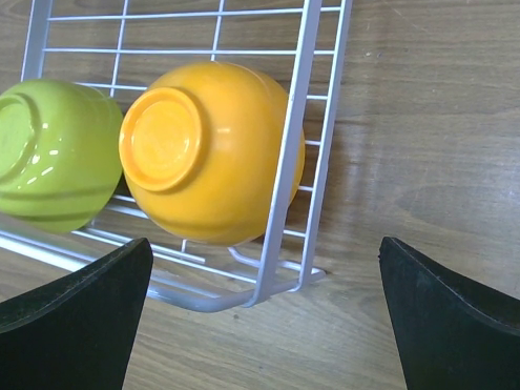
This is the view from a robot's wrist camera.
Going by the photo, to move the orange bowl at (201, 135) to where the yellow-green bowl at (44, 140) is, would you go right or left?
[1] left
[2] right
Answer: [1] left
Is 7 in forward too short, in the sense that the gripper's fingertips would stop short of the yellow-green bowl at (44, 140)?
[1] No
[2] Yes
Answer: [1] No
